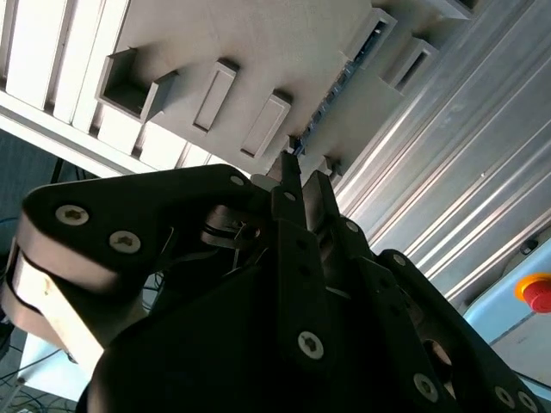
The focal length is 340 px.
Q1. How far from the spot at (238, 119) is the spot at (148, 84)? I need it in centimeters. Leave out the unit.
A1. 7.7

Q2. Of the two, the spot at (524, 31) and the spot at (48, 360), which is closest to the camera?
A2. spot at (524, 31)

Q3. Give the depth of the spot at (238, 119) relative to the camera. I need it in centimeters. Leave out the unit.
A3. 28.0

Q4. From this vantage point, how far off is the spot at (148, 84)? I need it in centimeters. Leave out the unit.
A4. 27.2

Q5. How far does the camera sit from the spot at (71, 343)? I need it in centimeters. Leave out the unit.
A5. 7.3

